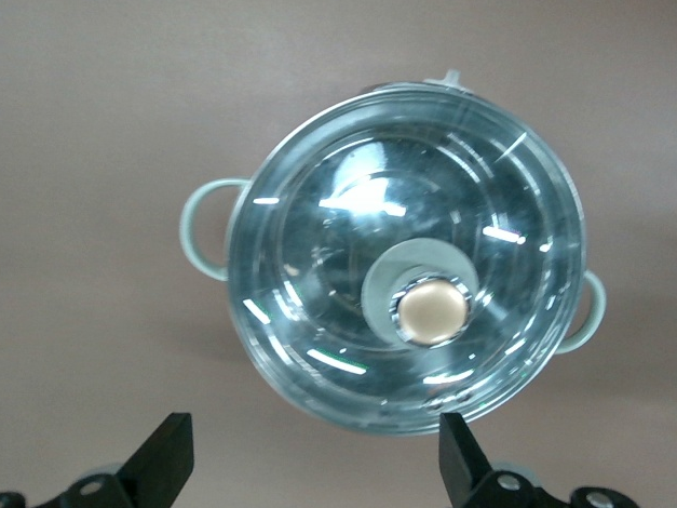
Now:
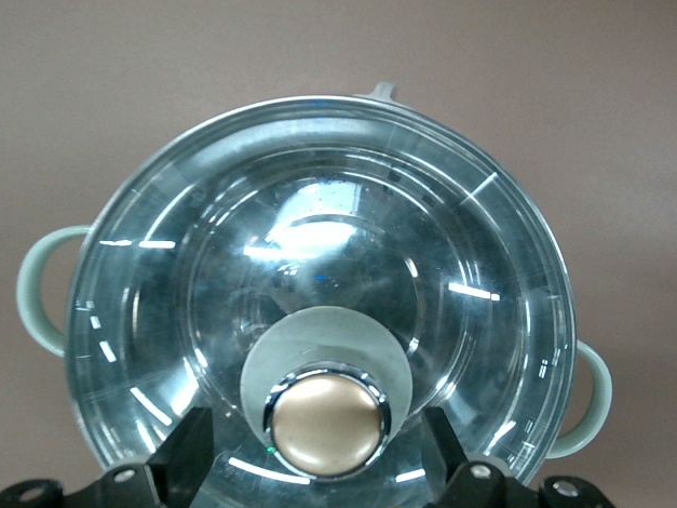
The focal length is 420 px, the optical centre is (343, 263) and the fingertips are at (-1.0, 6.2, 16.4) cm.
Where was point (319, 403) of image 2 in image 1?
[431, 297]
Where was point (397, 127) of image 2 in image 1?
[462, 107]
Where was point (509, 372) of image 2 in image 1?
[532, 289]
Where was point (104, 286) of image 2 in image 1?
[253, 223]
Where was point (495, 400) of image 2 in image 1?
[522, 310]
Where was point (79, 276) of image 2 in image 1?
[240, 213]
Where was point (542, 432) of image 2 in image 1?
[556, 330]
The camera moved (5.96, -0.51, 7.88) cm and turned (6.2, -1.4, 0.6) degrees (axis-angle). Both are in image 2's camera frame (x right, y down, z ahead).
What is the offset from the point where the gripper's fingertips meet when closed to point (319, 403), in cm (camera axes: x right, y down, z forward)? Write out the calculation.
Same point in image 1: (431, 297)
Lens distortion: small
Corrected for the turn = (431, 297) rotated by (-6.2, 1.4, -0.6) degrees = (444, 343)
Disparity in x = 444 - 319 = 125 px
Pixels from centre = 444 - 343 = 101 px
Depth = (focal length · move right - pixels from centre · move ahead) / disparity = (420 · 5.96 - 101 · 7.88) / 125 = (2503.2 - 795.88) / 125 = 1707.32 / 125 = 13.7 cm
Right of the camera = (x - centre x) · depth / focal length = (319 - 343) · 13.7 / 420 = -0.8 cm
Down from the camera = (y - centre y) · depth / focal length = (403 - 263) · 13.7 / 420 = 4.6 cm
From the fingertips = (right, down, depth) - fingertips = (-0.8, 4.6, 13.7) - (-1.0, 6.2, 16.4) = (0.2, -1.6, -2.7) cm
Between the fingers? no
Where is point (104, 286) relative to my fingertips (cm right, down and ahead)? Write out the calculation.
Same point in image 1: (253, 223)
Lens distortion: small
Corrected for the turn = (253, 223) rotated by (-6.2, 1.4, -0.6) degrees = (264, 270)
Disparity in x = 264 - 104 = 160 px
Pixels from centre = 264 - 343 = -79 px
Depth = (focal length · move right - pixels from centre · move ahead) / disparity = (420 · 5.96 - (-79) · 7.88) / 160 = (2503.2 - (-622.52)) / 160 = 3125.72 / 160 = 19.5 cm
Right of the camera = (x - centre x) · depth / focal length = (104 - 343) · 19.5 / 420 = -11.1 cm
Down from the camera = (y - centre y) · depth / focal length = (286 - 263) · 19.5 / 420 = 1.1 cm
From the fingertips = (right, down, depth) - fingertips = (-11.1, 1.1, 19.5) - (-1.0, 6.2, 16.4) = (-10.1, -5.1, 3.1) cm
Between the fingers? no
